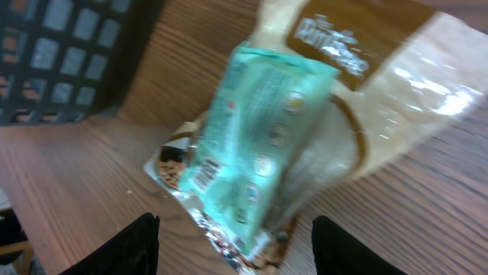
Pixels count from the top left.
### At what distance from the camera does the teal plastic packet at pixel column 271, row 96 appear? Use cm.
14 cm or so.

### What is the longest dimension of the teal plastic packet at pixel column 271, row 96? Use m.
It's 0.12 m long.

